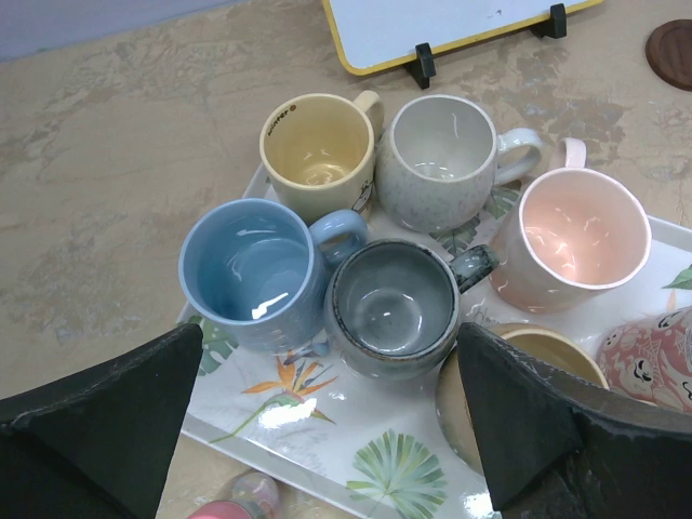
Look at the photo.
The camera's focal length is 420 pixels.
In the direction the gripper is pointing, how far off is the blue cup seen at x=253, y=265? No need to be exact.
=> 15 cm or so.
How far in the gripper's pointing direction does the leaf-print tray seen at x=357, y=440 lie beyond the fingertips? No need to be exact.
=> Something like 3 cm.
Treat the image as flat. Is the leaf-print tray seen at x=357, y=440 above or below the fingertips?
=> The leaf-print tray seen at x=357, y=440 appears below the fingertips in the image.
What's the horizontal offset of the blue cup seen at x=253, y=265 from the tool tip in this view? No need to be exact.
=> Around 7 cm left.
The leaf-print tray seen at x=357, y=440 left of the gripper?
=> No.
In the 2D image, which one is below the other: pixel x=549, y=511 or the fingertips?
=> Pixel x=549, y=511 appears below the fingertips in the 2D image.
